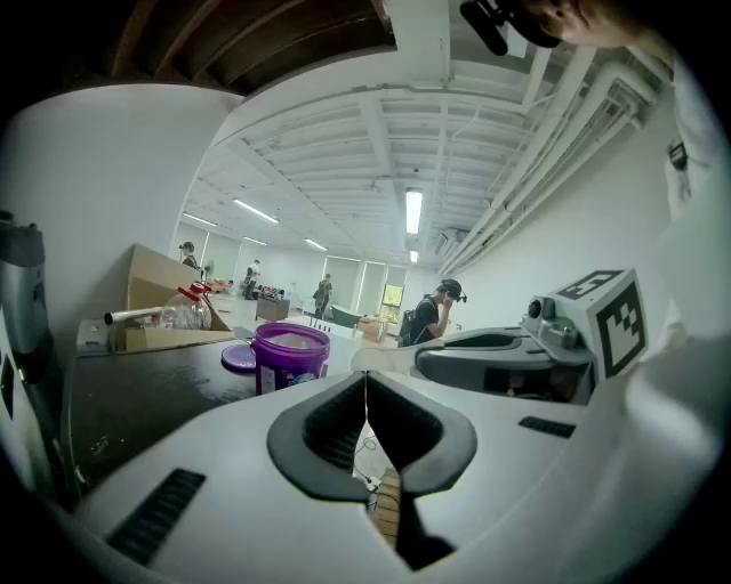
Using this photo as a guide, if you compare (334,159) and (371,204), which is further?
(371,204)

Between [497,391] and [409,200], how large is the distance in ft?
7.10

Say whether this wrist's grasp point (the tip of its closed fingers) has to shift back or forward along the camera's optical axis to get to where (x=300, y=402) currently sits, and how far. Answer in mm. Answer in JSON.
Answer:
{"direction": "back", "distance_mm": 46}

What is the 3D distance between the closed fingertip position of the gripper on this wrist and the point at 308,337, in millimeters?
359

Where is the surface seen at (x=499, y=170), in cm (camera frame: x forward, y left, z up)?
(129.6, -139.9, 122.8)

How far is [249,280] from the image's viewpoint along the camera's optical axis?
4.33 m

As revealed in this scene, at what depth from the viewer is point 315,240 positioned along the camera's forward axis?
14.102 feet

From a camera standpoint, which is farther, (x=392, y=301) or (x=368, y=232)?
(x=392, y=301)

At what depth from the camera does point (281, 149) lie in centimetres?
167.2

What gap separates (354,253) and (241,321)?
3460 millimetres

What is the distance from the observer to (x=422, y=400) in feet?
0.21

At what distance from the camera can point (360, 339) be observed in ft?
10.95

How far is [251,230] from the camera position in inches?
157.81

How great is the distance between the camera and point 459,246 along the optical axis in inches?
116.53

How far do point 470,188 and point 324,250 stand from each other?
358.4 centimetres

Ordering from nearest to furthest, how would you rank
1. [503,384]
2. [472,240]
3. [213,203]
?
[503,384] → [472,240] → [213,203]

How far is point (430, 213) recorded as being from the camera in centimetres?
252.7

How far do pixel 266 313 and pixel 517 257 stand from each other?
5.09 meters

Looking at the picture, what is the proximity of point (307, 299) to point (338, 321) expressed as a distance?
1043 millimetres

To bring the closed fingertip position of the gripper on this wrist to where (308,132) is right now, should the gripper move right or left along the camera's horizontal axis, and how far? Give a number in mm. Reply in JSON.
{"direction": "left", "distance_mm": 590}

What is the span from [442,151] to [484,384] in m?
1.76

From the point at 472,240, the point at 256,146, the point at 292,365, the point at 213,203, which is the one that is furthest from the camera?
the point at 213,203

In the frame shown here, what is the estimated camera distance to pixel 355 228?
3.96 m

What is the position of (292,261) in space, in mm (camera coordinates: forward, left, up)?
(4448, 1929, 738)

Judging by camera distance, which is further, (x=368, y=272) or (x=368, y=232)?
(x=368, y=272)

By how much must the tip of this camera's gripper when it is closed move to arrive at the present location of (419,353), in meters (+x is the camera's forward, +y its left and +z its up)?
(0.032, -0.041, -0.003)

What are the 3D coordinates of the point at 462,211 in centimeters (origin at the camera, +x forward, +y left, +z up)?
(230.0, -149.2, 118.5)
